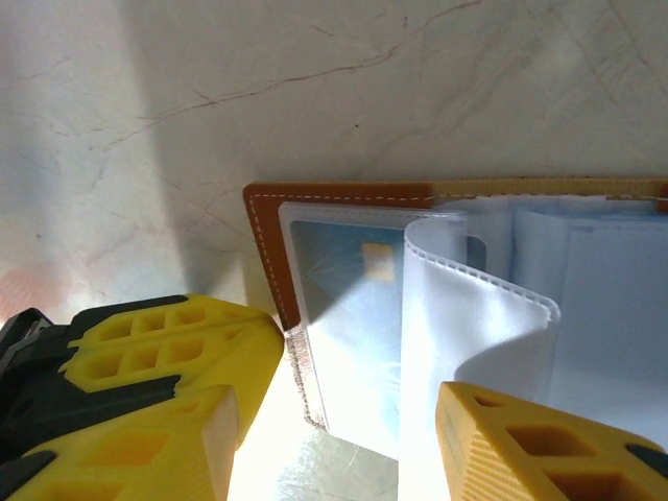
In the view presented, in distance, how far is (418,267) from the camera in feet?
0.313

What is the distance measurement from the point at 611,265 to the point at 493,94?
0.139 feet

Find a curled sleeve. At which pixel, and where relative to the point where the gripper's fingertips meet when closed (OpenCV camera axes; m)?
[470, 324], offset (0.031, -0.019, 0.001)

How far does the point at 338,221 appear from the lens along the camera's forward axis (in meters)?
0.108

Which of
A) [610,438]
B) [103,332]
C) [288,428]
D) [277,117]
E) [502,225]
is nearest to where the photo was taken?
[610,438]

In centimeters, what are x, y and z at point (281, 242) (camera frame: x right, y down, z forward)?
(-1.4, -0.3, 12.4)

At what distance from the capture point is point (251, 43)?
10.9 centimetres

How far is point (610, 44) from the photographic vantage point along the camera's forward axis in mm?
73

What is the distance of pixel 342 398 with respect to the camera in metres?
0.146

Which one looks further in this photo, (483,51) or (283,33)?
(283,33)

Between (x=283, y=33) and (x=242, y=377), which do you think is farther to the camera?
(x=242, y=377)

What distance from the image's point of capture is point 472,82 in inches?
3.42

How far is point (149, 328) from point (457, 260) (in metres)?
0.107

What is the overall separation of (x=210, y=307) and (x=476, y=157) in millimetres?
101

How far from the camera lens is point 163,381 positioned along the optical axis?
0.375ft

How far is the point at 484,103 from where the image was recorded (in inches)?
3.44

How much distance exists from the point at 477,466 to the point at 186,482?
4.8cm

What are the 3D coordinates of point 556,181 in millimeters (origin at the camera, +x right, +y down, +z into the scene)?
(48, -15, 86)
